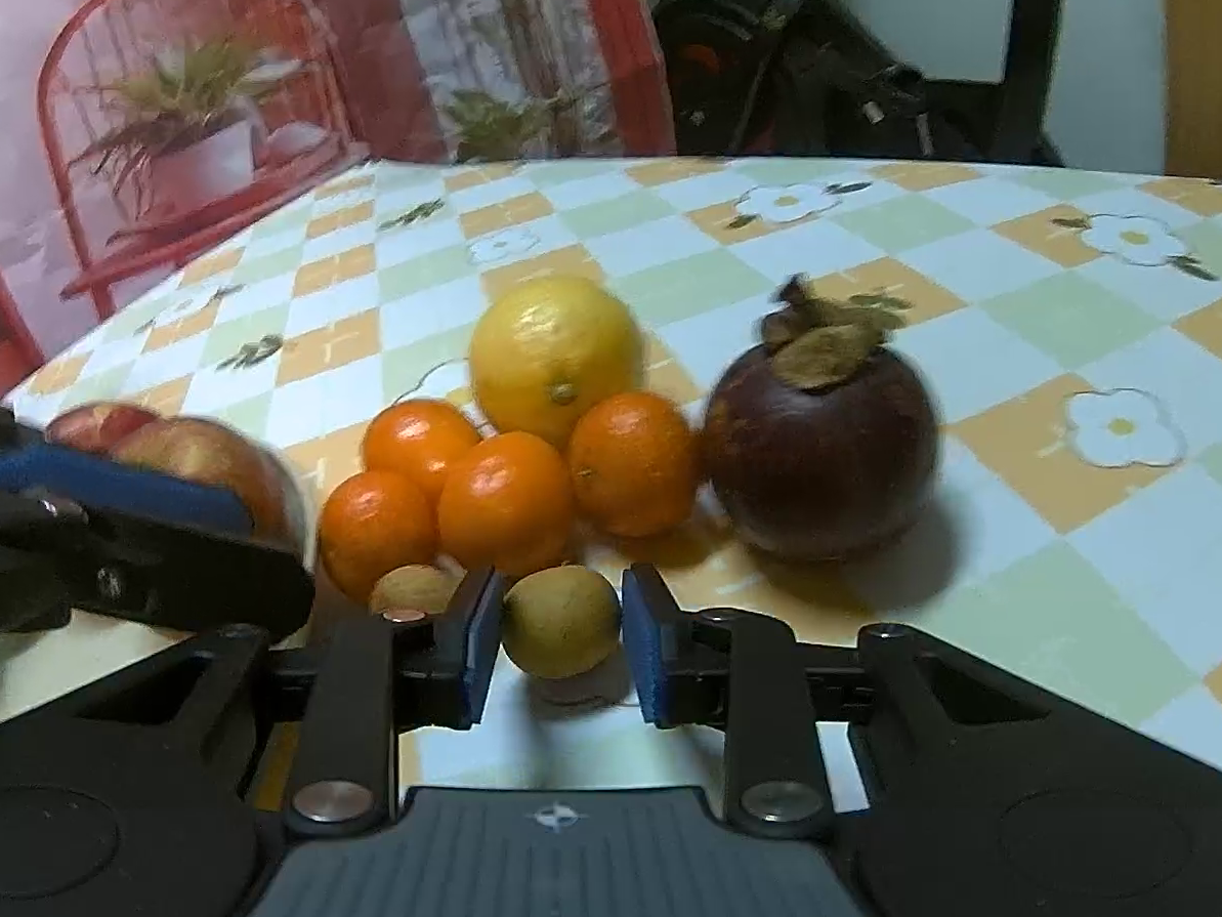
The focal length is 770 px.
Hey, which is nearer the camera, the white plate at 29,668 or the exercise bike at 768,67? The white plate.
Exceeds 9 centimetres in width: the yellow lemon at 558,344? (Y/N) N.
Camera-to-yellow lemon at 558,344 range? 21.1 centimetres.
